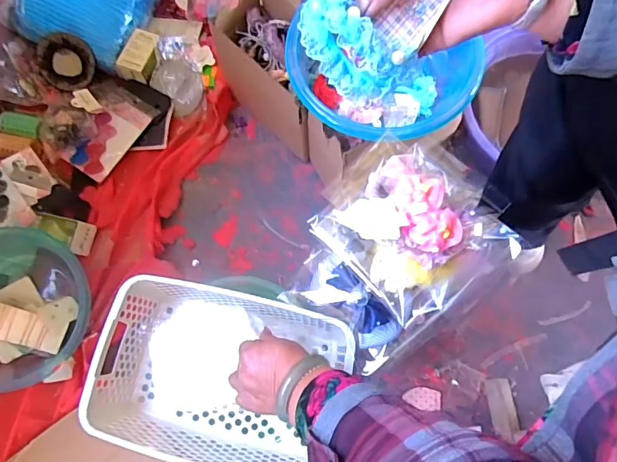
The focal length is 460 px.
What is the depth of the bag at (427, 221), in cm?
46.6
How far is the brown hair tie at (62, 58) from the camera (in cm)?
78.4
